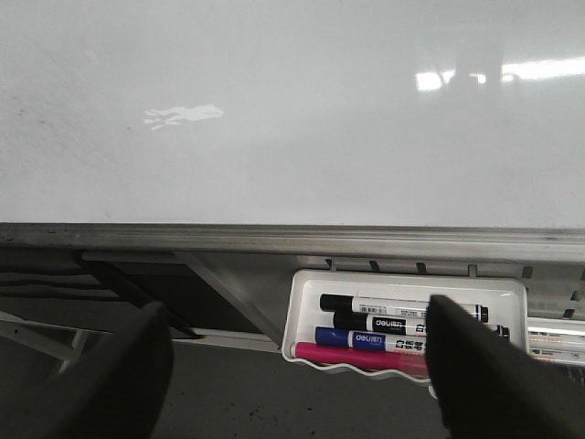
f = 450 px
side-to-side offset of the marker at pixel <332, 302> from fingertips
Use m. Just the number. Use signs: + is right.
0.036

How far does the arm still need to advance before the fingertips are even with the marker at pixel <332, 302>? Use m. Just the number.
0.255

